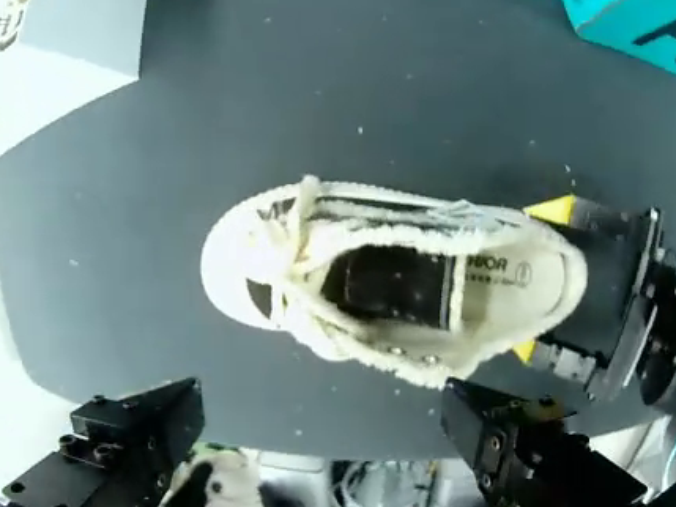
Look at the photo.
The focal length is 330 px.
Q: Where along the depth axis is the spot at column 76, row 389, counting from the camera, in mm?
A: 333
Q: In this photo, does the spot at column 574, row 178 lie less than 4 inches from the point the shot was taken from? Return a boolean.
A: False
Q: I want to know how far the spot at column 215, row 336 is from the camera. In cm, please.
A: 27.4
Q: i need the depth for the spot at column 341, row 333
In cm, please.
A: 16.6
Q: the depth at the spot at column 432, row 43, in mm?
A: 208
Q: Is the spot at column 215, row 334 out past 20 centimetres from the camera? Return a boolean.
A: True
